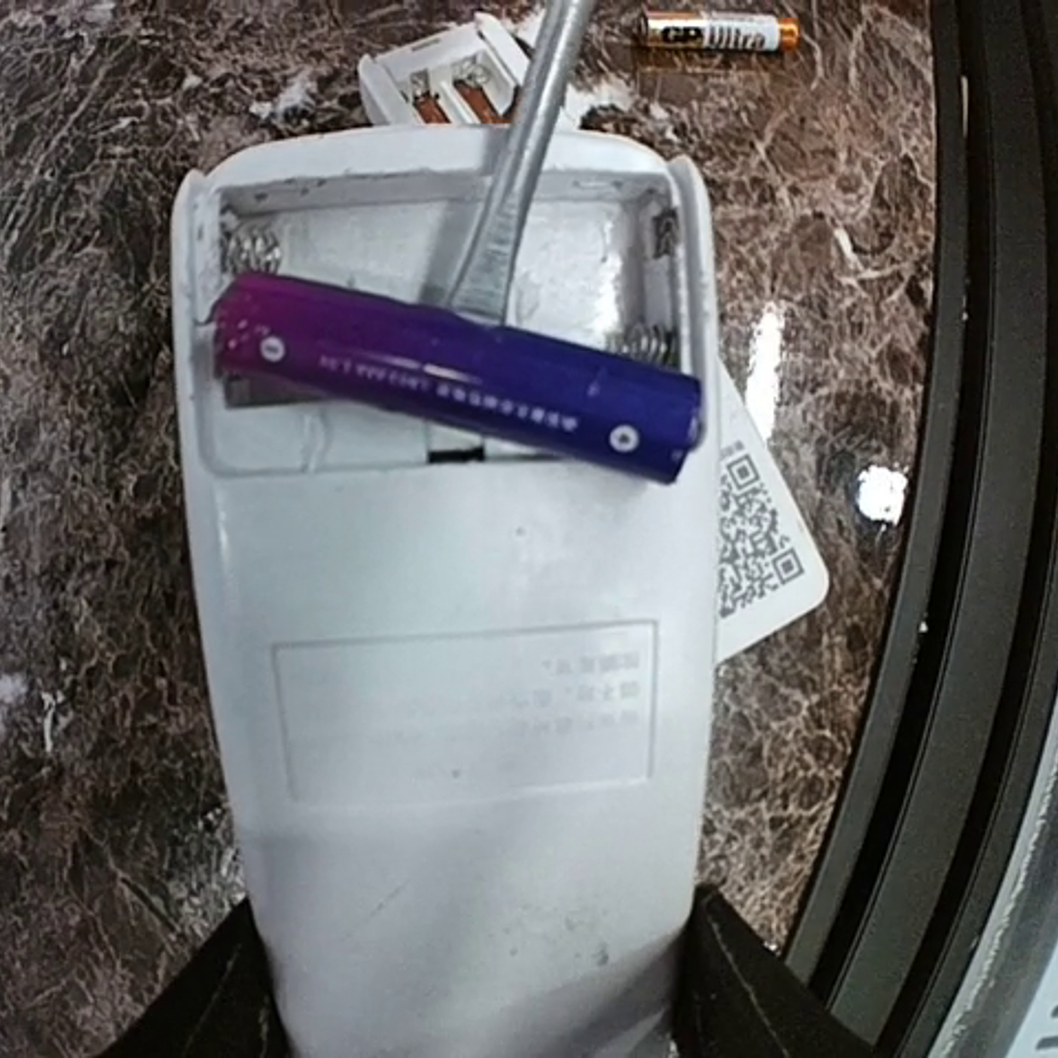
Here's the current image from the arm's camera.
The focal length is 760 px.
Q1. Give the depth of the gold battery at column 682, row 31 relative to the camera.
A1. about 158 mm

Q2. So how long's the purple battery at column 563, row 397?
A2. about 50 mm

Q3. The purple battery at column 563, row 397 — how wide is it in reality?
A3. about 10 mm

